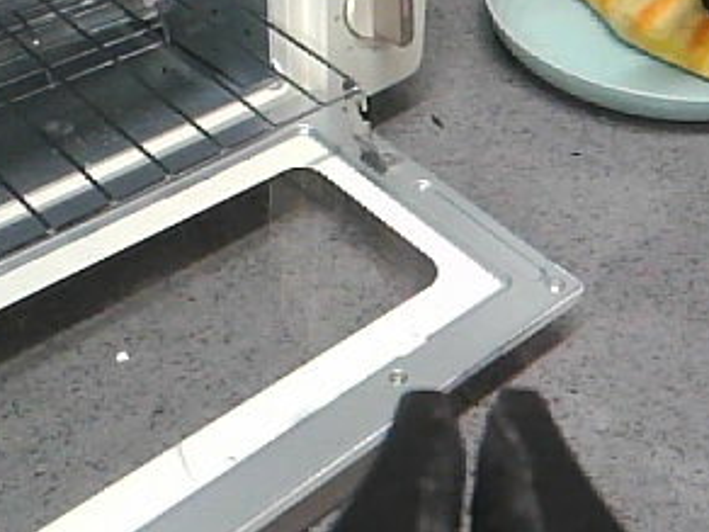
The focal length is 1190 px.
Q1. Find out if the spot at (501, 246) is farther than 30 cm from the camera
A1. yes

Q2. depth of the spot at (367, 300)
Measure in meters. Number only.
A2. 0.487

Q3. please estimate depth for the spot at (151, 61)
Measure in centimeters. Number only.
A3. 54.8

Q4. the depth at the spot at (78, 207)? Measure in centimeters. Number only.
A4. 46.8

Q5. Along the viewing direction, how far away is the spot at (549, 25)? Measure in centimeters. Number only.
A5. 64.2

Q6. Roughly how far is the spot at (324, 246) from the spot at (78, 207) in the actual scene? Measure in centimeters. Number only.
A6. 10.1

